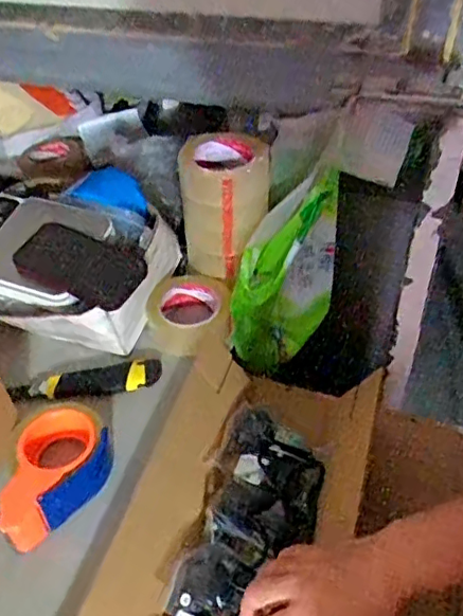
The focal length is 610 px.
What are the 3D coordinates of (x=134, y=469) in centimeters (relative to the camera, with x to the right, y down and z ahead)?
(-11.0, 18.1, 68.4)

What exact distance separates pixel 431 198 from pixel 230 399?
35.3 centimetres

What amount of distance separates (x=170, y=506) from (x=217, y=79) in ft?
1.701

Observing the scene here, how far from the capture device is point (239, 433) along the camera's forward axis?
0.730 meters

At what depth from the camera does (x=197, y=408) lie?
755 millimetres

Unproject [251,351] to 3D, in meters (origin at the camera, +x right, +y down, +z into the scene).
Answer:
(0.033, 0.072, 0.997)

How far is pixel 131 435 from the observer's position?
27.77 inches

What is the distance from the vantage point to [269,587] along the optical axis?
0.512m

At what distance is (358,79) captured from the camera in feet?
2.113

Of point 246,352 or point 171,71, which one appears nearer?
point 171,71

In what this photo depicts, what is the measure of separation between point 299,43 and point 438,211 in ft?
0.892

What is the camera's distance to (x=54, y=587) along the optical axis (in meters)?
0.600

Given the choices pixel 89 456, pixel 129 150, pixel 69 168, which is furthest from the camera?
pixel 69 168

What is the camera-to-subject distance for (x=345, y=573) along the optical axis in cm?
50.8

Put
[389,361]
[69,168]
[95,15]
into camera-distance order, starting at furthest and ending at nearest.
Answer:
[69,168] → [389,361] → [95,15]

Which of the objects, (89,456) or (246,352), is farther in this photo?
(246,352)

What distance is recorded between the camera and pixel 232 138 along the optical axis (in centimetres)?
79.7

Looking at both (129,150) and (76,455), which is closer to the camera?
(76,455)

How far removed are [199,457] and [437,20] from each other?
1.855 feet

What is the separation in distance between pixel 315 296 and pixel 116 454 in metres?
0.413

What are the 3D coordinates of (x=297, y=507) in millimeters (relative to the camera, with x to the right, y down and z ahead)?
(71, 216, 668)

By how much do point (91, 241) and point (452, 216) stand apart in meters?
0.464

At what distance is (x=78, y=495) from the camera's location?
0.633 metres
